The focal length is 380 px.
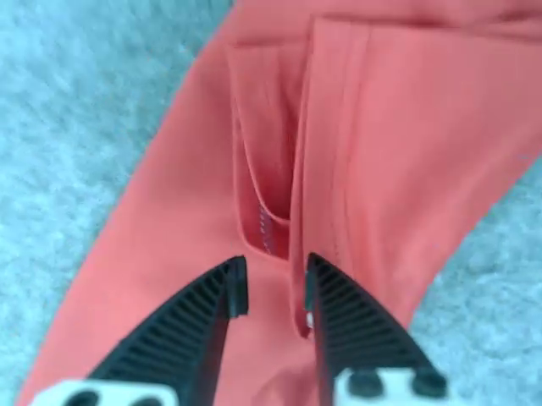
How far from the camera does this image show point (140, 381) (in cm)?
7.9

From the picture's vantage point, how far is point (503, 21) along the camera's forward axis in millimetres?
114

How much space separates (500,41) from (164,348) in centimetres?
12.6

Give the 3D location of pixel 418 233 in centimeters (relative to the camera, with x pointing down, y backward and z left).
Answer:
(1.2, -13.5, -5.4)

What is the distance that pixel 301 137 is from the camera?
0.127 metres

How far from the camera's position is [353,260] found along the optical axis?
13.7 cm

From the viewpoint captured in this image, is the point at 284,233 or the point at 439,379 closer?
the point at 439,379

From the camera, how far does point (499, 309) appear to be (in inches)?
6.04

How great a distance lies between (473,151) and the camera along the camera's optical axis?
0.126 meters

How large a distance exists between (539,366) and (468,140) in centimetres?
11.0

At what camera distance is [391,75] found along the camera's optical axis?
122mm

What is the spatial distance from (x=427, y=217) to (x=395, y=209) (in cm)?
1.2

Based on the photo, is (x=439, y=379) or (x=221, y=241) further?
(x=221, y=241)

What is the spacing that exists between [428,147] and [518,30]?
4.2 cm

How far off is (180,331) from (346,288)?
0.045 metres

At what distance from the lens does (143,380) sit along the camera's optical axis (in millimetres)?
79

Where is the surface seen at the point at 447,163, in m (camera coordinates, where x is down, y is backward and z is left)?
(-0.012, -0.127, -0.060)

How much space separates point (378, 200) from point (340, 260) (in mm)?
25

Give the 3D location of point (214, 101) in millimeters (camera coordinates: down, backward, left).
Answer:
(-34, -132, 17)

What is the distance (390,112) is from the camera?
0.123 metres
